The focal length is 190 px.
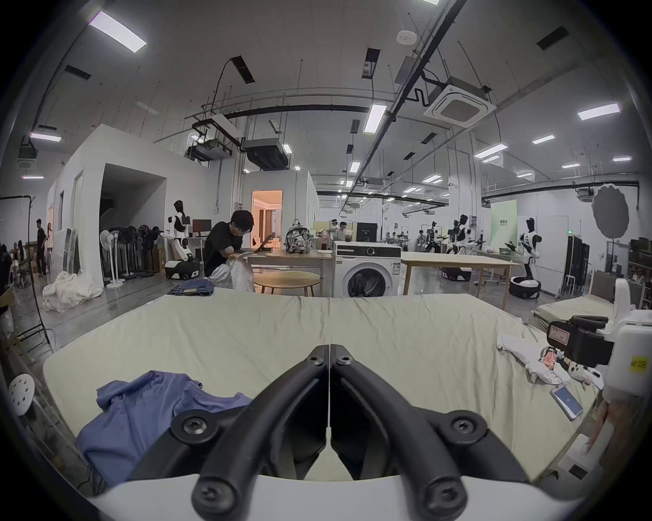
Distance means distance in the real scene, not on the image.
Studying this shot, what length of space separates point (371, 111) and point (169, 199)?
5179mm

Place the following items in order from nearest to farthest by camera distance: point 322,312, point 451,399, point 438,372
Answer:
point 451,399 → point 438,372 → point 322,312

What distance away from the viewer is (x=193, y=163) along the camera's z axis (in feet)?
14.67

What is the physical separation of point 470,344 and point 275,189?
6.88 m

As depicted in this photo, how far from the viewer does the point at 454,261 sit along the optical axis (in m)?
1.67

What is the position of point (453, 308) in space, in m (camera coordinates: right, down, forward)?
(0.722, 0.266, 0.924)

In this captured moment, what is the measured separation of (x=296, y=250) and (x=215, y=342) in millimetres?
1345

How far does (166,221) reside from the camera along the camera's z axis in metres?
3.74

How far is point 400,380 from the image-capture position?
1.460 ft

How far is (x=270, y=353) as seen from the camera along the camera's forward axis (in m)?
0.55

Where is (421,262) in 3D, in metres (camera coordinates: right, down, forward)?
(0.902, 0.014, 1.688)

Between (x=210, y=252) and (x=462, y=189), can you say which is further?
(x=462, y=189)

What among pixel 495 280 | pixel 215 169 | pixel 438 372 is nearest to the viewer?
pixel 438 372

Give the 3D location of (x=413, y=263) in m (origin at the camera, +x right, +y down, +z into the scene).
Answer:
(0.808, 0.020, 1.690)

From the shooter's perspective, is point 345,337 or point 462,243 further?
point 462,243

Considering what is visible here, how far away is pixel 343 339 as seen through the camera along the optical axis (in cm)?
66.8

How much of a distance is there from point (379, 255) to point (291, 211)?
5.37m

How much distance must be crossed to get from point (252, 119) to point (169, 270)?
5611mm

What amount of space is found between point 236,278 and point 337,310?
1134 millimetres

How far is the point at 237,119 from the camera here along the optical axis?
482.8cm

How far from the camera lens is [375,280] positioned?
1.73 meters

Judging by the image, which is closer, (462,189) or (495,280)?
(495,280)

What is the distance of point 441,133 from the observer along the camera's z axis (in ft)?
18.76
